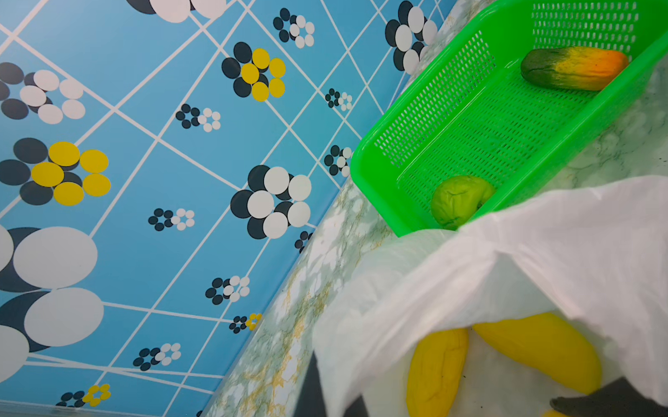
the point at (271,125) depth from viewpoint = 21.4 inches.
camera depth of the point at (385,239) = 19.2 inches.
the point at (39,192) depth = 15.2 inches.
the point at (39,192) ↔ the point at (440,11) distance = 34.5 inches.
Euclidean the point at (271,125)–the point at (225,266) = 11.0 inches.
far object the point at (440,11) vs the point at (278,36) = The point at (440,11).
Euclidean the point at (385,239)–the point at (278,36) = 15.7 inches.
